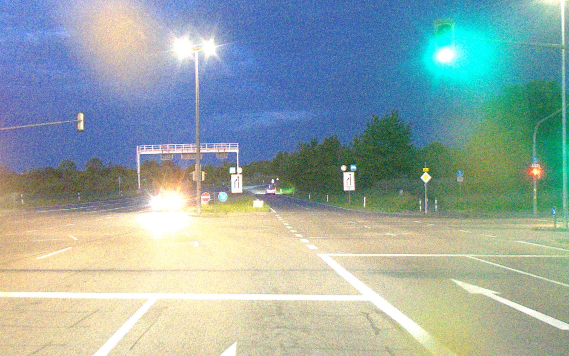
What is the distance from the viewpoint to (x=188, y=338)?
24.4 ft

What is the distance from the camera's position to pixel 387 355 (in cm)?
673

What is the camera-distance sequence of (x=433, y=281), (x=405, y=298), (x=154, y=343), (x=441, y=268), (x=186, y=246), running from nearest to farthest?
(x=154, y=343), (x=405, y=298), (x=433, y=281), (x=441, y=268), (x=186, y=246)

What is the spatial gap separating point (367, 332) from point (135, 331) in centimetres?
266

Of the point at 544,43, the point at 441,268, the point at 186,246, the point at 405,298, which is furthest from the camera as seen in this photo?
the point at 544,43

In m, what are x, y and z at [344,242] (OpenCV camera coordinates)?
(1.98, 2.02, 22.54)

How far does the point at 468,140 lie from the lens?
67.2 m

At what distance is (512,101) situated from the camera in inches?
2456

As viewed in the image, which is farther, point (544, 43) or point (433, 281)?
point (544, 43)

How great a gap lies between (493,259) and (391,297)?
275 inches

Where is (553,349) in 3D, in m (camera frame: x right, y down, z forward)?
(2.77, 1.68, 7.11)

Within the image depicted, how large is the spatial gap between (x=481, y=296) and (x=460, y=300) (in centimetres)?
55

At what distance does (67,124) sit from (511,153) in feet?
127

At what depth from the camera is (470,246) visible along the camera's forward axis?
21.1m

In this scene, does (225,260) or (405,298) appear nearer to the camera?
(405,298)

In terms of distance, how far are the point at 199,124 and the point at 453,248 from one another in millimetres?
30389

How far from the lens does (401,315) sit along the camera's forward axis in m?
9.01

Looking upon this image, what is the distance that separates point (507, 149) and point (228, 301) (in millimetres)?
58181

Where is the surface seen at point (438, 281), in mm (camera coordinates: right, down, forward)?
(2813, 1801, 12577)

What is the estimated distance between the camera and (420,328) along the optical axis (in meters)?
8.07

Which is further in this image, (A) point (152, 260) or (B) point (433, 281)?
(A) point (152, 260)

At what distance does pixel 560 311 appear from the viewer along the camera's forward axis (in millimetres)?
9425

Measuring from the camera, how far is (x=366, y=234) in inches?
1081
